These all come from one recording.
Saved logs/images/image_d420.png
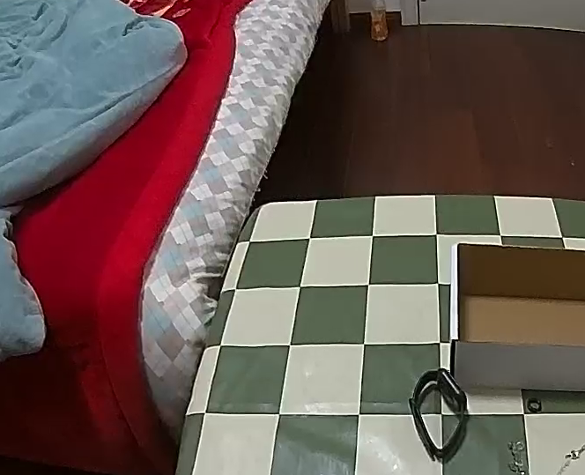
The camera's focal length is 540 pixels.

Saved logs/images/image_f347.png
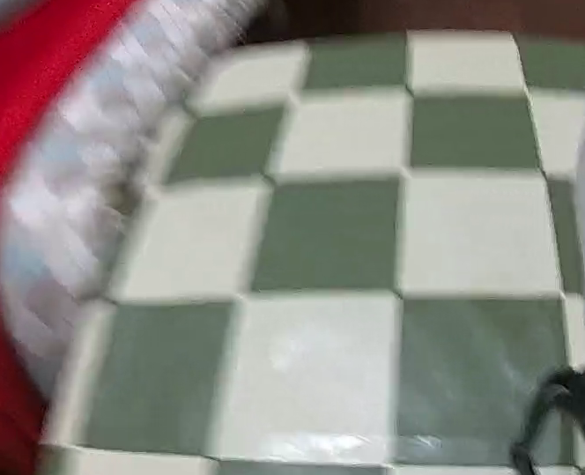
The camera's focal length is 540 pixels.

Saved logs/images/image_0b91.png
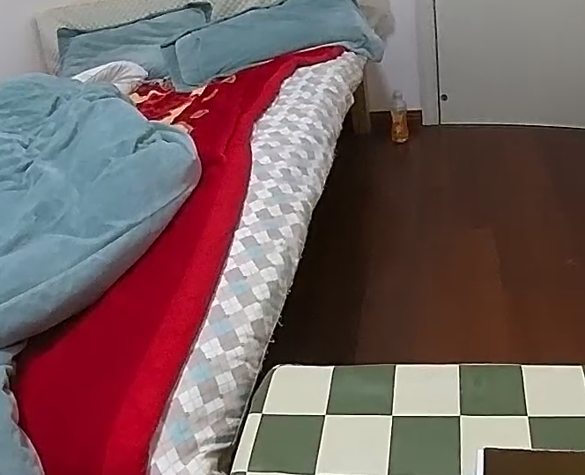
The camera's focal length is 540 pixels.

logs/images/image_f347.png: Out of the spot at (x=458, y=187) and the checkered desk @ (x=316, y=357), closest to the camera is the checkered desk @ (x=316, y=357).
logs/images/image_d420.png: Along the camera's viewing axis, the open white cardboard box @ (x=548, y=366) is forty-two centimetres out.
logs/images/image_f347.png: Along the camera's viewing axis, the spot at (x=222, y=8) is fifty-six centimetres out.
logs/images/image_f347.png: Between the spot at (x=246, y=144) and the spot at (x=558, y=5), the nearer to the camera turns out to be the spot at (x=246, y=144).
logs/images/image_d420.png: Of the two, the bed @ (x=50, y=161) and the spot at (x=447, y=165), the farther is the spot at (x=447, y=165).
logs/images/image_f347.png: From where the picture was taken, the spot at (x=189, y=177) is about thirty-four centimetres away.
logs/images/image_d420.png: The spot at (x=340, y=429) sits forty-seven centimetres from the camera.
